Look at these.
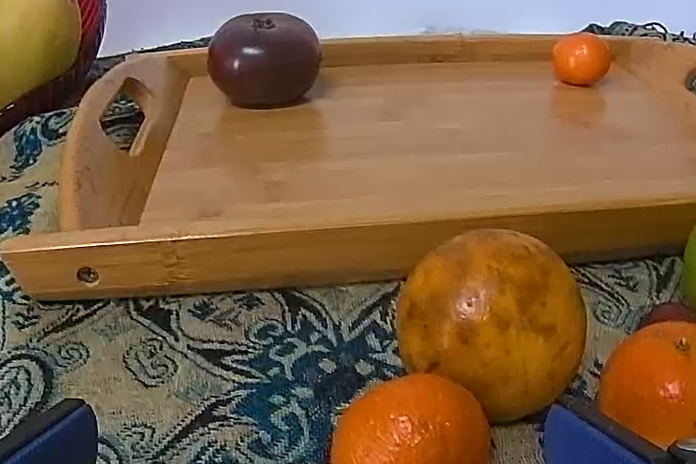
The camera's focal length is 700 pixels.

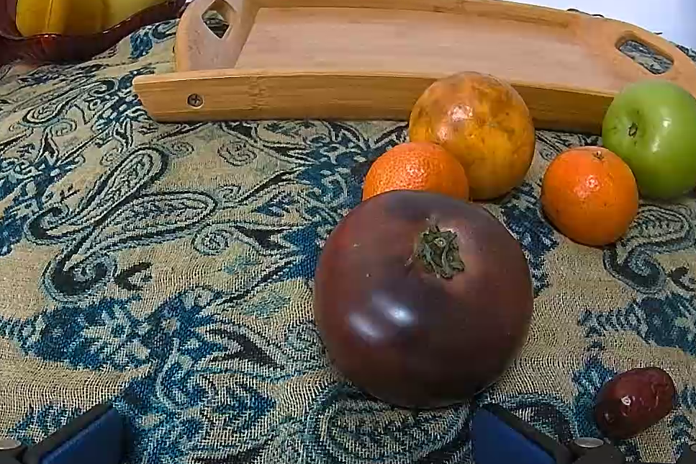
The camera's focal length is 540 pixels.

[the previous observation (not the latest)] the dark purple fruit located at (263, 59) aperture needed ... 6.5 cm.
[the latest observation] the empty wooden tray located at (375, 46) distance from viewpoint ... 34.8 cm.
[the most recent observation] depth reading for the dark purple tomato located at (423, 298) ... 13.5 cm.
